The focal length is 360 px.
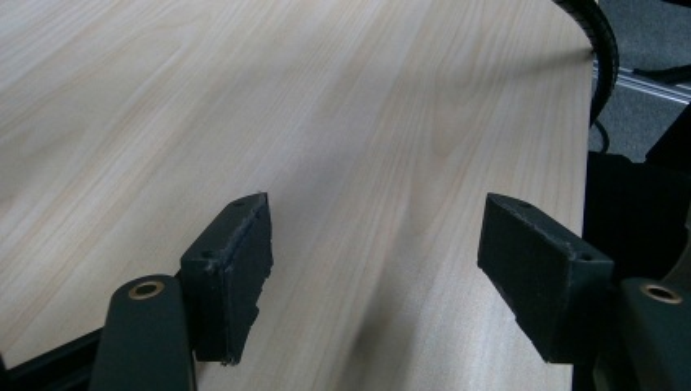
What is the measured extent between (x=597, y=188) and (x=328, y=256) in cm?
24.4

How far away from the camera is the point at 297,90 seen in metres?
0.19

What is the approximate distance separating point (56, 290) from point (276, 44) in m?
0.16

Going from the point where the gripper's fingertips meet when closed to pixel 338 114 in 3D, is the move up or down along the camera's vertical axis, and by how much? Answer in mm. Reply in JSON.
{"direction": "up", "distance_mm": 50}

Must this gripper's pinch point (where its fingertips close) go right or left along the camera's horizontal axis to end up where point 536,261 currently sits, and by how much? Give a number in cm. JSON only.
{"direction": "right", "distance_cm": 3.2}

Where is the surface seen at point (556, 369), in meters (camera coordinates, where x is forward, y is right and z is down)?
(0.130, 0.078, 0.064)

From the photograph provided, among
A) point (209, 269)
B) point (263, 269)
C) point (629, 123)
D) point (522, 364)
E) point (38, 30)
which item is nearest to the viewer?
point (209, 269)

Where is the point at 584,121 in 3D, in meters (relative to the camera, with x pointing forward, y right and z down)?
(0.191, 0.130, -0.040)

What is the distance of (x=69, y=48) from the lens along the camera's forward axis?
0.664ft

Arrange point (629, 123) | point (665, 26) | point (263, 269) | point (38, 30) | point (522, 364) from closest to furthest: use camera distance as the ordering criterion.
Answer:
point (263, 269) → point (522, 364) → point (38, 30) → point (629, 123) → point (665, 26)

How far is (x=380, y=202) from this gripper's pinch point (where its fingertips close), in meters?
0.05

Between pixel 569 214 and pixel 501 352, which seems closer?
pixel 501 352

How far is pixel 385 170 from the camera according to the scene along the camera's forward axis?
17.0 centimetres

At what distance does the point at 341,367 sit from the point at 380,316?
0.02 meters

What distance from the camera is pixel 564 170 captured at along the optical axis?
0.572ft

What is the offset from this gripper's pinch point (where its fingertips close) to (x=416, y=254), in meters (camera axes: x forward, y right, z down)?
(0.036, 0.020, 0.018)

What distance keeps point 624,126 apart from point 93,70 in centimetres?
132.7

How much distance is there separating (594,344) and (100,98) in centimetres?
22.7

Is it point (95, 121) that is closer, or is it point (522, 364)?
point (522, 364)

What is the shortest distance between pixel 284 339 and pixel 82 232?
0.322 ft

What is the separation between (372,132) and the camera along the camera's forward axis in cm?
18.1

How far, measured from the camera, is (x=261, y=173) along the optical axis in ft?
0.55

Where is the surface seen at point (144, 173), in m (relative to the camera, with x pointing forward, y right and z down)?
(0.164, -0.094, -0.010)

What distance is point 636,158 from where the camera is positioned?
1010 mm

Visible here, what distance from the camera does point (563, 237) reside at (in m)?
0.07

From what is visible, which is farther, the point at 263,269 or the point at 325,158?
the point at 325,158

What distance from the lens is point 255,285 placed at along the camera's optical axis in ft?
0.28
